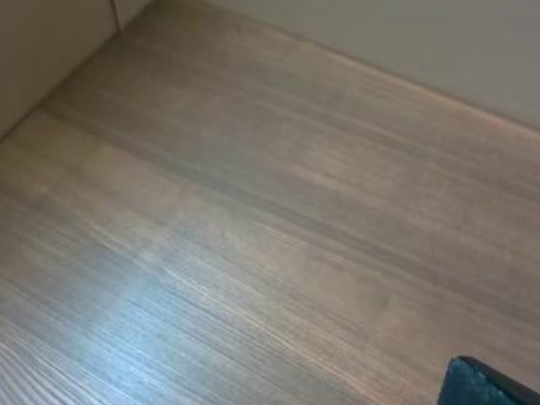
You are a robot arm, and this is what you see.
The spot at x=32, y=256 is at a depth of 0.47 metres.
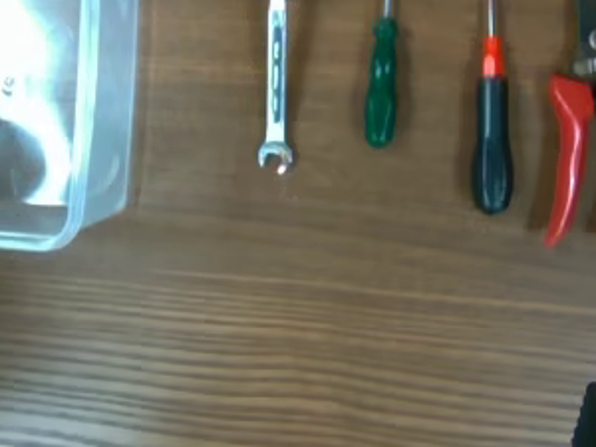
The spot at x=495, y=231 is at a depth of 0.38 metres.
